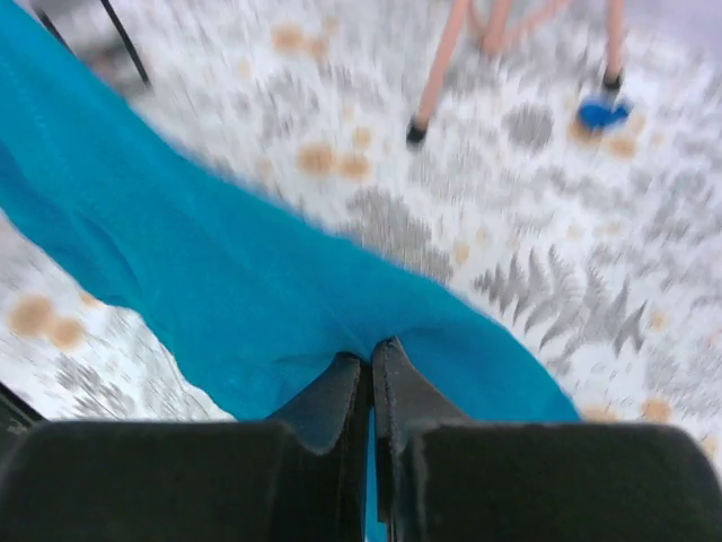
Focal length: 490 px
- pixel x=203, y=89 depth estimate (m): 0.557
- camera range to the clothing at x=174, y=247 (m): 0.134
- camera-to-pixel x=61, y=84 distance (m): 0.132
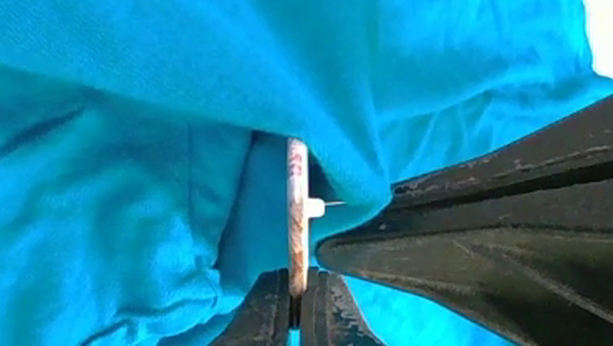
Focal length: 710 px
- pixel x=597, y=214 depth estimate (m): 0.135
- camera range to pixel x=522, y=2 (m): 0.356
- camera-to-pixel x=199, y=326 distance (m): 0.225
